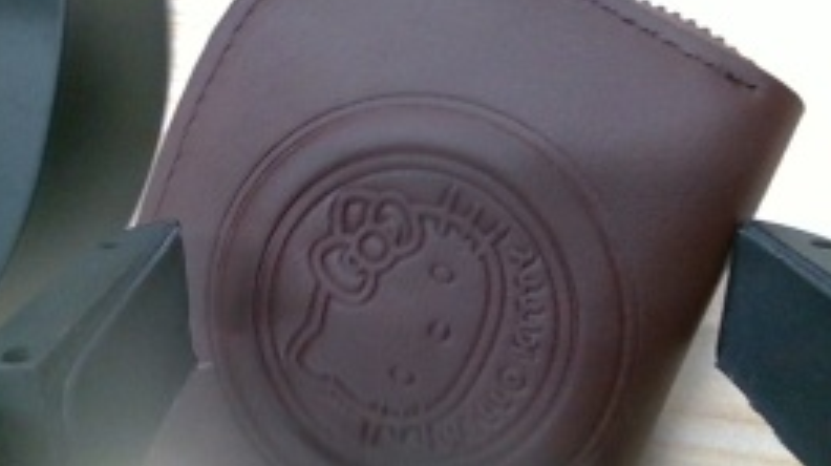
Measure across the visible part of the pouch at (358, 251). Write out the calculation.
Actual size: about 7.9 cm
Opposite edges: (159, 157), (662, 396)
Size in pixels = sqrt((662 - 159)^2 + (396 - 157)^2) = 557 px
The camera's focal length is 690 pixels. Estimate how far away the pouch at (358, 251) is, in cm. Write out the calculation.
Depth = focal length * actual size / size in pixels = 690 * 7.9 / 557 = 9.8 cm
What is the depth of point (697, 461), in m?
0.118
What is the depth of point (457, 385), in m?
0.098
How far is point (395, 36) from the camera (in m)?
0.099
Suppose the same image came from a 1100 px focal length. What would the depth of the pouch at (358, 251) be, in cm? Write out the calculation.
Depth = focal length * actual size / size in pixels = 1100 * 7.9 / 557 = 15.6 cm
